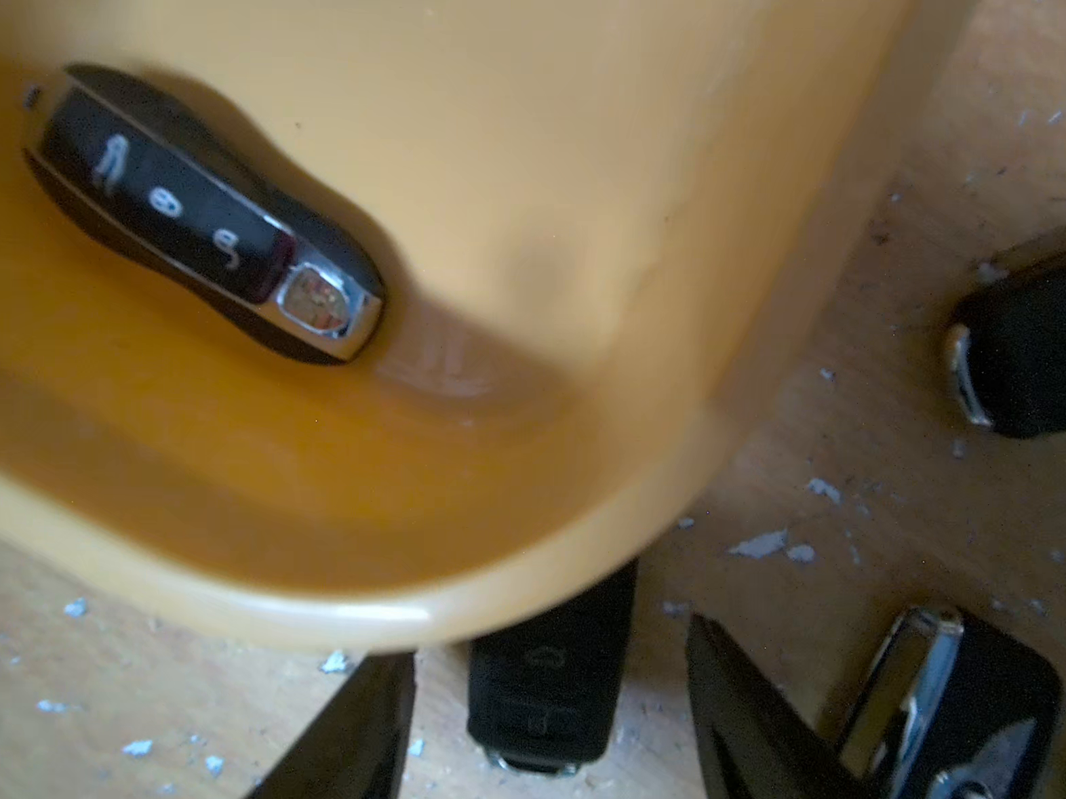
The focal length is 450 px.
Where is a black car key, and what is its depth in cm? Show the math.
Pixel: (548, 666)
Edge pixels: (470, 654), (621, 671)
Size in the image = √((621 − 470)² + (671 − 654)²) = 152 px
True size ≈ 3.3 cm
Distance = focal length × true size / size in the image = 450 × 3.3 / 152 = 9.8 cm
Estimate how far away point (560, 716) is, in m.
0.096
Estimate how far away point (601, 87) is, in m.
0.108
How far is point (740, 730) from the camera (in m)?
0.067
